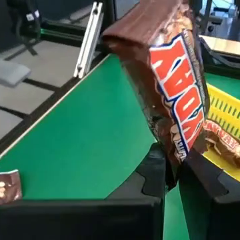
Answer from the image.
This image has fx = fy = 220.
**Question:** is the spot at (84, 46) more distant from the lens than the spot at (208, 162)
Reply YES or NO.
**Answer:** YES.

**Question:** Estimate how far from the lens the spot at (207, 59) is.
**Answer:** 40.9 centimeters.

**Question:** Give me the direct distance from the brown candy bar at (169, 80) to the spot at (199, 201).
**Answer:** 4.1 centimeters.

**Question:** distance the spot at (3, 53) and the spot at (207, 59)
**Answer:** 209.2 centimeters.

